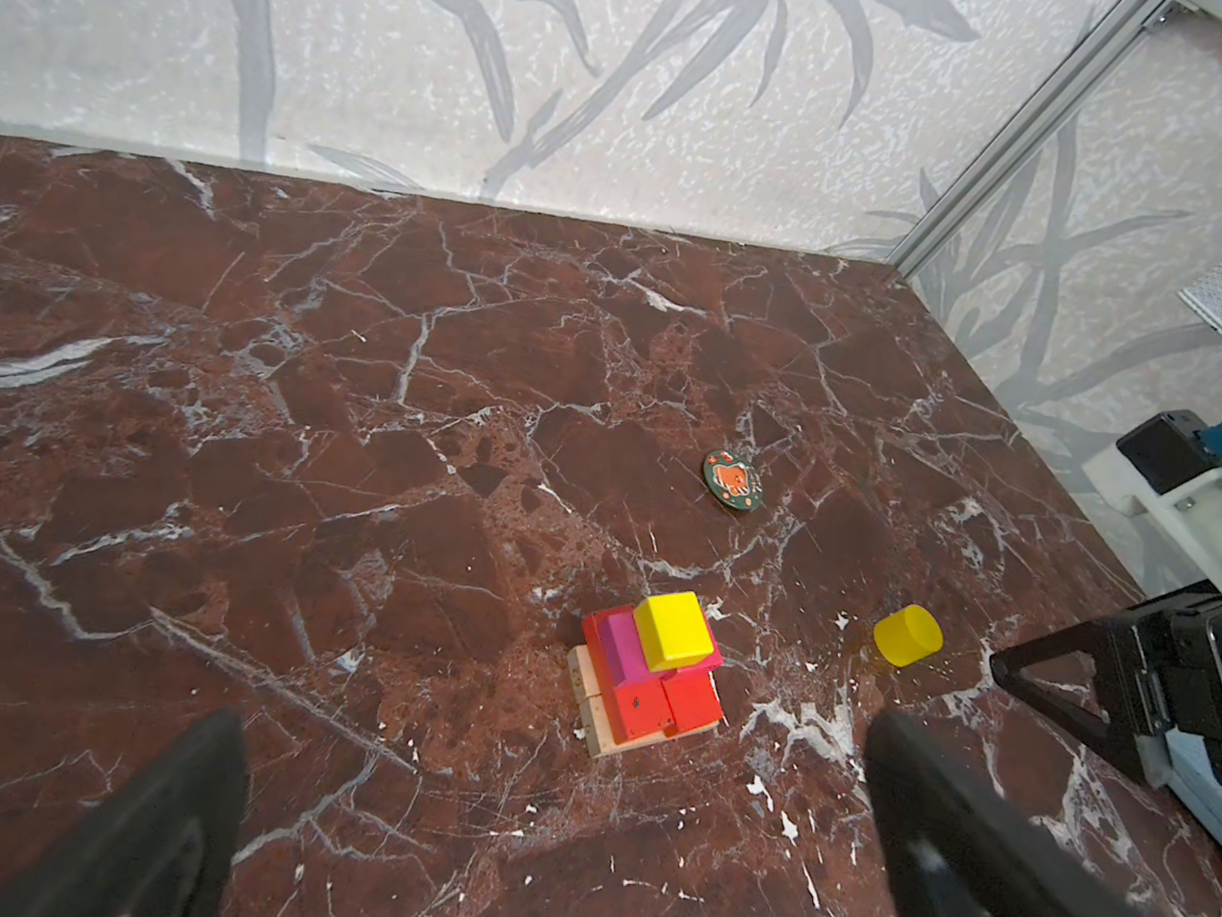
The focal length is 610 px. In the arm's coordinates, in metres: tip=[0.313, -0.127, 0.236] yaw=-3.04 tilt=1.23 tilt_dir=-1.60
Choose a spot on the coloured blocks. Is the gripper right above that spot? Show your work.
Coloured blocks: at (646, 703)
Going straight down, the gripper lands at: (358, 912)
Gap right in the picture: about 0.124 m
Gap up in the picture: about 0.079 m
Picture right, in the arm's axes = (cos(yaw), sin(yaw)) = (cos(-3.04), sin(-3.04)) = (-0.995, -0.101)
Picture up, in the arm's axes = (-sin(yaw), cos(yaw)) = (0.101, -0.995)
Move = gap right * picture right + gap up * picture up = 0.124 * (-0.995, -0.101) + 0.079 * (0.101, -0.995) = (-0.115, -0.091) m
Target = tip + move = (0.313, -0.127) + (-0.115, -0.091) = (0.198, -0.218) m
Length of the move = sqrt((-0.115)^2 + (-0.091)^2) = 0.147 m
Lined up (within 0.02 m)? 0.147 >= 0.02, so no
